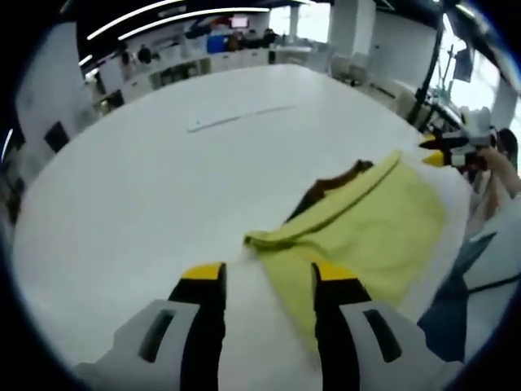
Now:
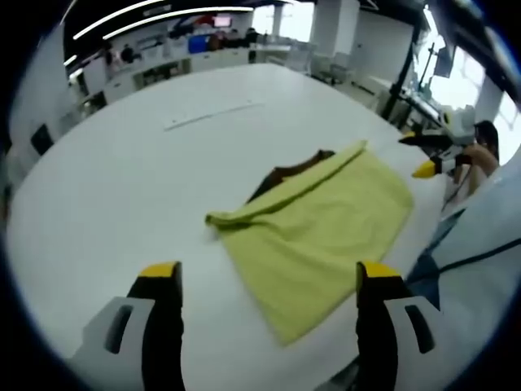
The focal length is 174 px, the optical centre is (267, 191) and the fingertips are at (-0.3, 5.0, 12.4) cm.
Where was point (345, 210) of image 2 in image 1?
[385, 228]
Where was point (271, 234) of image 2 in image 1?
[315, 254]
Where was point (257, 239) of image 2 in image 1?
[301, 260]
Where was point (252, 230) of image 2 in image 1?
[295, 251]
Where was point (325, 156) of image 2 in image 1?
[364, 168]
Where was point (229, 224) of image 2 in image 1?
[270, 245]
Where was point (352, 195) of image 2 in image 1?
[391, 212]
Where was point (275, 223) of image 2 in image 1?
[319, 243]
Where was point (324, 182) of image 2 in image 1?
[365, 196]
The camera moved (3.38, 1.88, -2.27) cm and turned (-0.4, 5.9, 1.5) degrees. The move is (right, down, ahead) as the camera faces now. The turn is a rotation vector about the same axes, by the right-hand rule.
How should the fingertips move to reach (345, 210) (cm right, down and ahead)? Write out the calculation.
Same point in image 1: (385, 228)
Lens distortion: too large to triangulate
Depth ≈ 25.2 cm
Right of the camera ≈ 12.3 cm
Down from the camera ≈ 3.0 cm
From the fingertips = (right, down, depth) − fingertips = (12.3, 3.0, 25.2) − (-0.3, 5.0, 12.4) = (12.6, -2.0, 12.8) cm
Would the fingertips close on that exact spot? no
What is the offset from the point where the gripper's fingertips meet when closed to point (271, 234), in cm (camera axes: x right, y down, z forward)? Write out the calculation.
Same point in image 1: (315, 254)
Lens distortion: too large to triangulate
Depth ≈ 21.9 cm
Right of the camera = (x − centre x) × depth ÷ focal length = (271 − 267) × 21.9 ÷ 174 = 0.5 cm
Down from the camera = (y − centre y) × depth ÷ focal length = (234 − 191) × 21.9 ÷ 174 = 5.4 cm
From the fingertips = (right, down, depth) − fingertips = (0.5, 5.4, 21.9) − (-0.3, 5.0, 12.4) = (0.8, 0.4, 9.5) cm
Would the fingertips close on that exact spot? no
